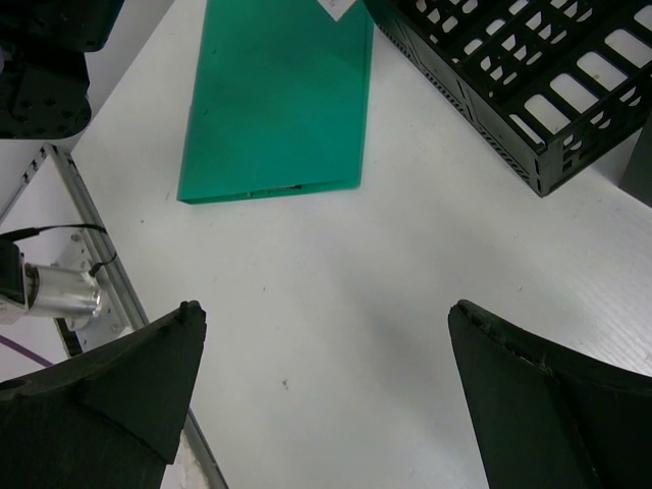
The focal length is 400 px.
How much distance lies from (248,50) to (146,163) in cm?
21.5

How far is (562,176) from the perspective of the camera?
0.287m

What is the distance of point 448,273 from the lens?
1.080ft

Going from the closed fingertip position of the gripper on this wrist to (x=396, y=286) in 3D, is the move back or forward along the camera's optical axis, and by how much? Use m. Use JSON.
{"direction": "forward", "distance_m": 0.200}

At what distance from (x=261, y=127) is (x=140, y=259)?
0.796ft

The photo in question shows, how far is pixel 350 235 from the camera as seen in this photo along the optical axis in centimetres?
38.0

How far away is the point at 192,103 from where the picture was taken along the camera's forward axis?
51.2 centimetres

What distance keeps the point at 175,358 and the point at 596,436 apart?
0.105m

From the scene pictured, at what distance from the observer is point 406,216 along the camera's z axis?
35.7 centimetres

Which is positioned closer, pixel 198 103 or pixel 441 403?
pixel 441 403

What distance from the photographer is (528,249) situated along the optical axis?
30.3cm

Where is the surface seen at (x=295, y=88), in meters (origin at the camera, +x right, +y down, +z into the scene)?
(-0.039, -0.175, 0.440)

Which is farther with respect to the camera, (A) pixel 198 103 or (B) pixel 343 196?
(A) pixel 198 103

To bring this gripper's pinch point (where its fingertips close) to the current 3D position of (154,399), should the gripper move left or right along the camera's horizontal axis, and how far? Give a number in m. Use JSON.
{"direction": "left", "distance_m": 0.044}

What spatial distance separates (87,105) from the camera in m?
0.280

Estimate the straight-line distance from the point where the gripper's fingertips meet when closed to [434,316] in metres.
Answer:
0.202

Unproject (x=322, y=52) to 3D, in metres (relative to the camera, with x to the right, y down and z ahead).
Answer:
(-0.009, -0.212, 0.433)

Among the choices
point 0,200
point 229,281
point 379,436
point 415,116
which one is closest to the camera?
point 379,436

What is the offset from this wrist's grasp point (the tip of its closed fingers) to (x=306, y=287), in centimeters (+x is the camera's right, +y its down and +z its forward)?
(-2.2, 1.6, 24.5)

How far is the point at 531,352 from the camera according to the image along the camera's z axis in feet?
0.301

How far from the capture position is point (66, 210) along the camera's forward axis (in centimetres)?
62.5

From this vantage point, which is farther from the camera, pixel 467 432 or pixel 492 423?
pixel 467 432

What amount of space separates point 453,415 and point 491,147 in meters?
0.218

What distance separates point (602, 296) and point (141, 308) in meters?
0.490

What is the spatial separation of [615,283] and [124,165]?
0.608m

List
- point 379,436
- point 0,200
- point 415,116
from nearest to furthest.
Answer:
point 379,436 → point 415,116 → point 0,200

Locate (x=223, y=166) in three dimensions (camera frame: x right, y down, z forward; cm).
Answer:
(-12.4, -9.4, 46.3)
